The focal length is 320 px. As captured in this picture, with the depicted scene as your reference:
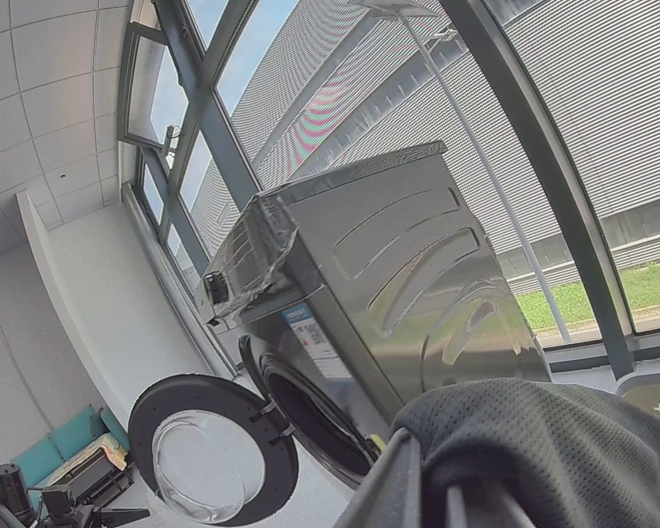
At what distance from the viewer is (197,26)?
176.7 cm

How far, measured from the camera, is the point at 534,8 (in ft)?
1.83

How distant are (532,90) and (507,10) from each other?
9.61 inches

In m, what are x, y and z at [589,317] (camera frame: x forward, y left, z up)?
(0.762, -0.791, -0.177)

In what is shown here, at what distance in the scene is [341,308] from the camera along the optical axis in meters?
0.36

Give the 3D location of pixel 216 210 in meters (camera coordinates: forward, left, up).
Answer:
(2.520, 0.899, 0.407)

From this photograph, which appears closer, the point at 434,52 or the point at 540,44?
the point at 540,44

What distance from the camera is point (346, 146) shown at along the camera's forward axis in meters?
1.25

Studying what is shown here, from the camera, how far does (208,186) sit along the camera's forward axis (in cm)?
244.9

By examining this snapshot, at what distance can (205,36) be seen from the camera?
173.3 cm

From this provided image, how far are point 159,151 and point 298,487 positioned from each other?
3.11m

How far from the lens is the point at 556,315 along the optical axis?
0.85 m

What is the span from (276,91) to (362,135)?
586 millimetres

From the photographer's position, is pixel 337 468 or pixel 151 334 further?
pixel 151 334

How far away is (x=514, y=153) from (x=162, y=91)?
9.206 feet

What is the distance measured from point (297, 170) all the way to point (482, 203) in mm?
967

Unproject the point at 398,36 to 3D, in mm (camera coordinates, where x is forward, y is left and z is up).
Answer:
(872, -177, 731)

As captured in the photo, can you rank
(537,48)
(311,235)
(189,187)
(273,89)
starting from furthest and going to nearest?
(189,187) > (273,89) > (537,48) > (311,235)

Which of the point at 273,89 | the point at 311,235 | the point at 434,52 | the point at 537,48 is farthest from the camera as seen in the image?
the point at 273,89

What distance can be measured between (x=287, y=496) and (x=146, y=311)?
379.2 centimetres

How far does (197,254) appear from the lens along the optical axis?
3094 mm

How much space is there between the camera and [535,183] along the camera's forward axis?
2.393ft

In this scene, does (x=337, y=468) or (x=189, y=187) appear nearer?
(x=337, y=468)
